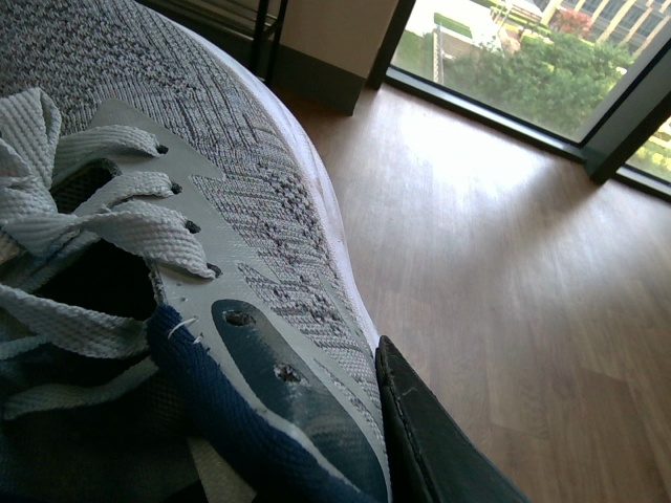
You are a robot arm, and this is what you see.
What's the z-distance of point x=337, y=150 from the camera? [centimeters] 102.5
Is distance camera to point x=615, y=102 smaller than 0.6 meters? nope
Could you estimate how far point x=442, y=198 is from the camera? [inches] 41.0
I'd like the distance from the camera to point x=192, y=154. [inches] 4.1
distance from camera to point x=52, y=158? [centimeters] 9.2
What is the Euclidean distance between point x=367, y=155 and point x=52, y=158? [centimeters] 100.7
